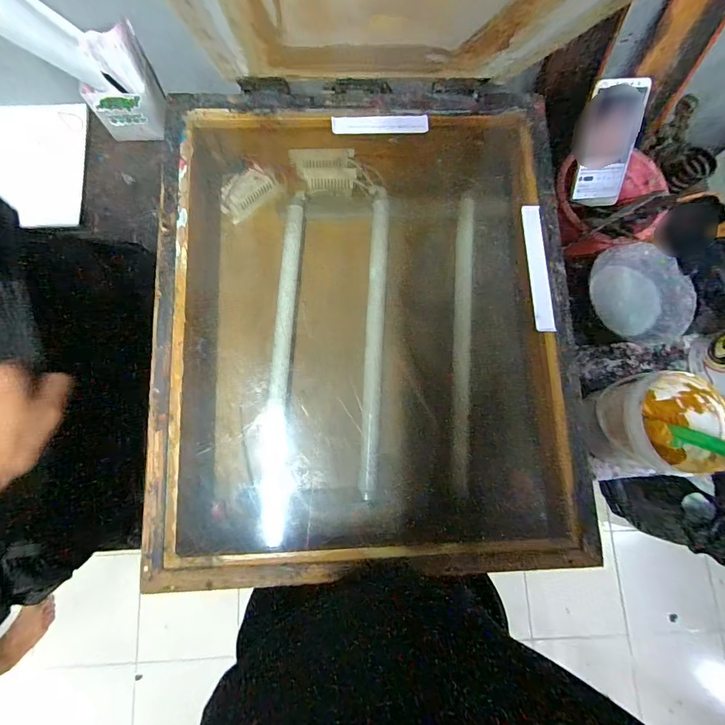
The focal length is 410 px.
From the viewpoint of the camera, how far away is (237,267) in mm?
613

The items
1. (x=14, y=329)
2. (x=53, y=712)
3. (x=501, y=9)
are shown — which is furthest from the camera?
(x=53, y=712)

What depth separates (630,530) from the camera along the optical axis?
1.318 metres

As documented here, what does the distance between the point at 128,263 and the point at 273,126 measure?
1.010 feet

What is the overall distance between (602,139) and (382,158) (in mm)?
302

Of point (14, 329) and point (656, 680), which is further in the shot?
point (656, 680)

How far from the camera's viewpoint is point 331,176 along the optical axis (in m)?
0.595

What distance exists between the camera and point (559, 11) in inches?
12.95

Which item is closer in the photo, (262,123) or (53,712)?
(262,123)

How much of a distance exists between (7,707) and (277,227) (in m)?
1.511

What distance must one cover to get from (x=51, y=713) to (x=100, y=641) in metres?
0.185

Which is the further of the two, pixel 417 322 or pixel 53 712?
pixel 53 712

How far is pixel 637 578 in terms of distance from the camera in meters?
1.334

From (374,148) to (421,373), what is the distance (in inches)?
14.10

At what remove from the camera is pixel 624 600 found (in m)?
1.315

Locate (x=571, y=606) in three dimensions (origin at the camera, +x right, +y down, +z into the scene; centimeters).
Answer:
(62.4, 73.1, 130.0)

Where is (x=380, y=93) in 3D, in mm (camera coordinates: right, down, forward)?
(22, -359, 533)

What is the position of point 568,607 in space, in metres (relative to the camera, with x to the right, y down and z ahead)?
(0.615, 0.735, 1.299)

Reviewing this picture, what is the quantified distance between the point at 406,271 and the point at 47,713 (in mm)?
1587

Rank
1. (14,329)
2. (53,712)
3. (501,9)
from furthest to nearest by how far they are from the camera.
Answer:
(53,712)
(14,329)
(501,9)

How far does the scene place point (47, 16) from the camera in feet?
1.538

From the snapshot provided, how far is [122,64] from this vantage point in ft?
1.779

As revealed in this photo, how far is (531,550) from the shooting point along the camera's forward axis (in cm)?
47.2
